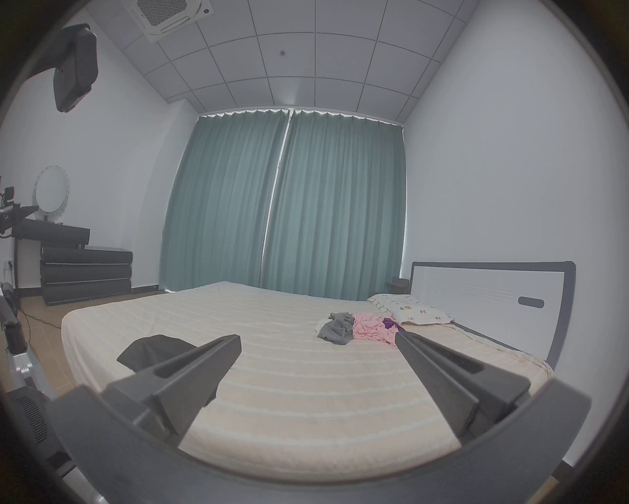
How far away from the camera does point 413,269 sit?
5.348ft

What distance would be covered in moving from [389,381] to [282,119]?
287.7cm

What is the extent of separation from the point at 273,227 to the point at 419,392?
76.38 inches

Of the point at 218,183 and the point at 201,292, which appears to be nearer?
the point at 201,292

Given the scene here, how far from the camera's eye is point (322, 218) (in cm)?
198.0

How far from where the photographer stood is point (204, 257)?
2006mm

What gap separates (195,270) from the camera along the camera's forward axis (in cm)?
200.1

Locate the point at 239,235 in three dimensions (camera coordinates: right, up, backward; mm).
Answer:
(-938, 215, -2003)

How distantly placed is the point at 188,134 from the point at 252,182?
5.251ft

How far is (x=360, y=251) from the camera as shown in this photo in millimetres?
1973

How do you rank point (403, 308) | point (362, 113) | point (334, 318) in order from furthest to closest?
point (362, 113), point (403, 308), point (334, 318)

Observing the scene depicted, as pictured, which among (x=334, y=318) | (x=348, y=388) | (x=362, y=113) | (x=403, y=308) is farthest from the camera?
(x=362, y=113)

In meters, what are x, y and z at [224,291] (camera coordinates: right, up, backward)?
(-0.753, -0.325, -1.294)

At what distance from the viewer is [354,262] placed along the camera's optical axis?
1972 mm

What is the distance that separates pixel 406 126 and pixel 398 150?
41.8cm

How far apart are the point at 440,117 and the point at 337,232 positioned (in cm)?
166.3

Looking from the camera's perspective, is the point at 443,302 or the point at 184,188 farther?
the point at 184,188

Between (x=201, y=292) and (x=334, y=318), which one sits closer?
(x=334, y=318)

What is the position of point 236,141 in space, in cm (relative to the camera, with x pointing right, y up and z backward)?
(-112.8, 158.0, -203.7)

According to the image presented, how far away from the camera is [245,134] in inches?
80.23

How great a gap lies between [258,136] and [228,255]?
1.686 meters

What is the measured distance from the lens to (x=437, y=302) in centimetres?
116.4

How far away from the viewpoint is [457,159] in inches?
39.67
